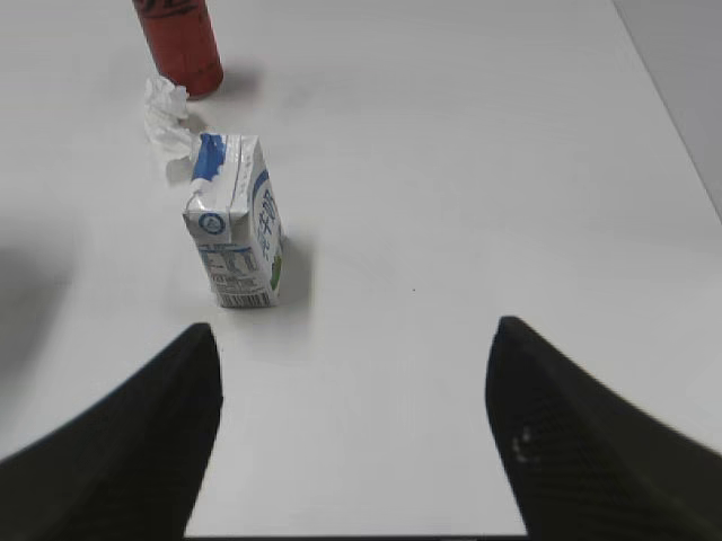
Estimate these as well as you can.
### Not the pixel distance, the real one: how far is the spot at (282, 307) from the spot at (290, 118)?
about 18.9 centimeters

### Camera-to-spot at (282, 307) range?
about 35.6 centimeters

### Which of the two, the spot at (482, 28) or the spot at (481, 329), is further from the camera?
the spot at (482, 28)

